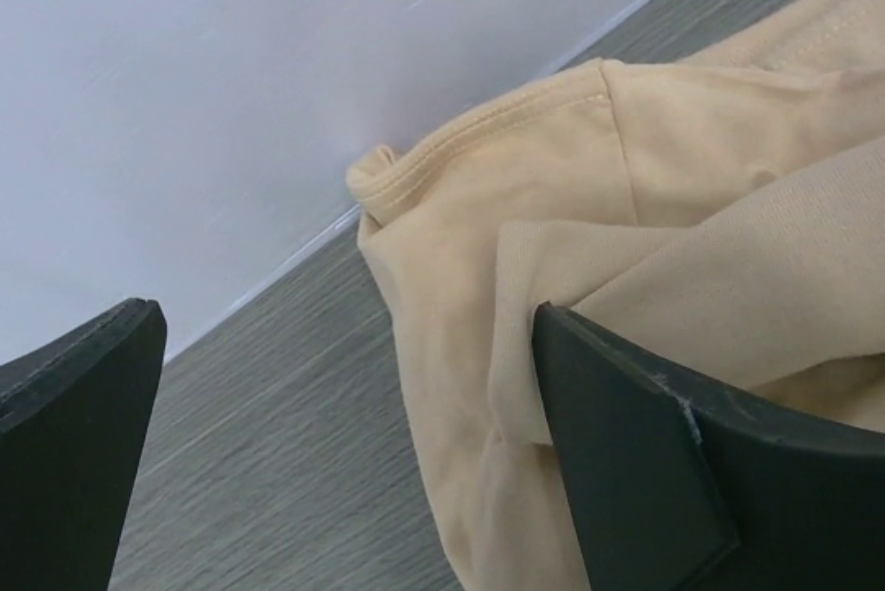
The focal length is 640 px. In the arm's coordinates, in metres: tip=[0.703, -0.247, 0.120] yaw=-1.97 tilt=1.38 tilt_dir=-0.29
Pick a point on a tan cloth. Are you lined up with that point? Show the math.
Tan cloth: pixel (694, 202)
Spot straight below the gripper: (484, 399)
Gap right in the image ≈ 0.077 m
Gap up in the image ≈ 0.036 m
Image right, in the arm's axes = (cos(yaw), sin(yaw)) = (cos(-1.97), sin(-1.97)) = (-0.389, -0.921)
Image up, in the arm's axes = (-sin(yaw), cos(yaw)) = (0.921, -0.389)
Move = gap right × image right + gap up × image up = 0.077 × (-0.389, -0.921) + 0.036 × (0.921, -0.389) = (0.003, -0.085) m
Goal = tip + move = (0.703, -0.247) + (0.003, -0.085) = (0.706, -0.332) m
Length of the move = √(0.003² + (-0.085)²) = 0.085 m
Lined up (within 0.02 m)? 0.085 ≥ 0.02, so no
